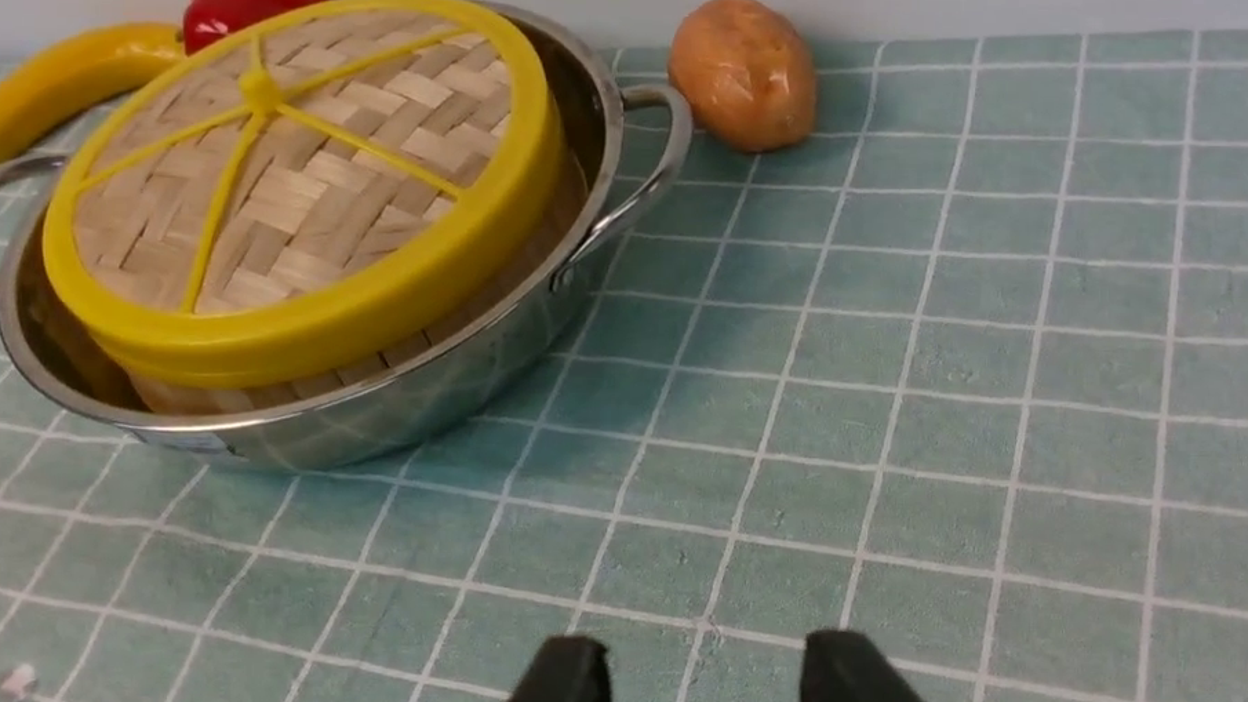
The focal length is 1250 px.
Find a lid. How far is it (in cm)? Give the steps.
Position in the image: (302, 195)
Edge pixels: (57, 291), (549, 95)
Apparent size = √((549 − 57)² + (291 − 95)²) = 530 px
Actual size ≈ 21.6 cm
Depth = focal length × actual size / apparent size = 1250 × 21.6 / 530 = 50.9 cm
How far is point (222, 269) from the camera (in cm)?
49.0
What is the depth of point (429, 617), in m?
0.472
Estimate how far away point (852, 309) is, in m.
0.525
